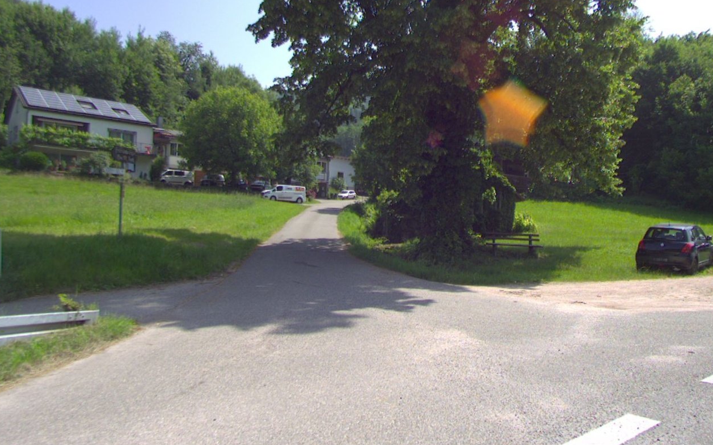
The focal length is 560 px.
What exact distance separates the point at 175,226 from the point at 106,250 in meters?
9.78

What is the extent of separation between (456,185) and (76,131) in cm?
5167

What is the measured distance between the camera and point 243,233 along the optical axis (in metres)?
25.5

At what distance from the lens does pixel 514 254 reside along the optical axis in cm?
1993

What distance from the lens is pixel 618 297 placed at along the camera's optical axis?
1126 cm

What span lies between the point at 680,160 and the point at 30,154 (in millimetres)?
58601

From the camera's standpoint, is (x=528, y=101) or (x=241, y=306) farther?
(x=528, y=101)

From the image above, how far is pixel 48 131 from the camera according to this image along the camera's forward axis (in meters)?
56.1

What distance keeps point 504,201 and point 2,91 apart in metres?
66.0

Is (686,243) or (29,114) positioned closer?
(686,243)

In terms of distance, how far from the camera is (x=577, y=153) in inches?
908

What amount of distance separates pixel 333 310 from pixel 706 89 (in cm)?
5193

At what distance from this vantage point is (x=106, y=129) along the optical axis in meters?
61.2

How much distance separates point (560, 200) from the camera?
48.6 m

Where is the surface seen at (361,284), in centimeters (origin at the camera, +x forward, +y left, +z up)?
(1207, -11, -128)

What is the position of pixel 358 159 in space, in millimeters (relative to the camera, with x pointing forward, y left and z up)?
(53169, -218, 5727)

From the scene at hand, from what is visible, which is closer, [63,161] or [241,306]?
[241,306]

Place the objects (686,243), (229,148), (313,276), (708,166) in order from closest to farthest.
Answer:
1. (313,276)
2. (686,243)
3. (708,166)
4. (229,148)

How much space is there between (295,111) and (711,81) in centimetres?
4154

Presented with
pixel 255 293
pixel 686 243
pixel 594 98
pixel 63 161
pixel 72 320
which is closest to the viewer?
pixel 72 320

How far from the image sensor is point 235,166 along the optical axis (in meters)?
65.8

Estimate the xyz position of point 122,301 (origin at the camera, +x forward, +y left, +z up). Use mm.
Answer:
(9786, 3968, -1283)

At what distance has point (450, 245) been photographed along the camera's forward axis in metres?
20.0
